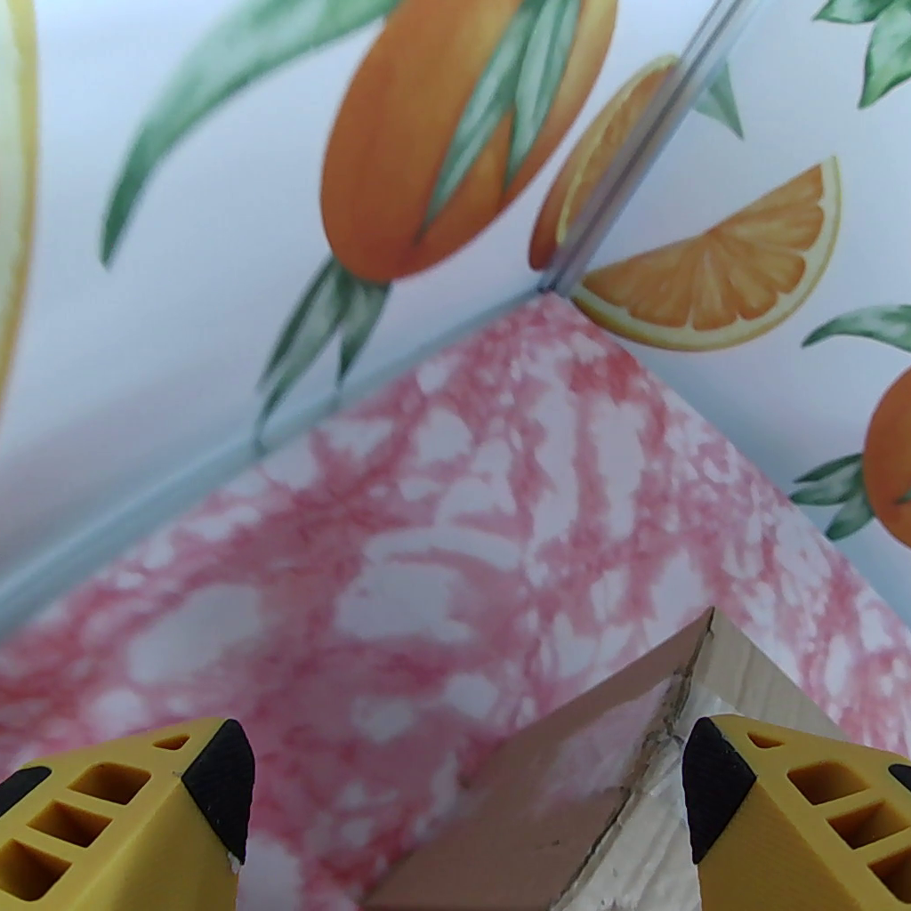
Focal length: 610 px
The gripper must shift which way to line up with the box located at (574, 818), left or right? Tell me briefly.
Right, no doubt.

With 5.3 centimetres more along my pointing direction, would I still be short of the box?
no

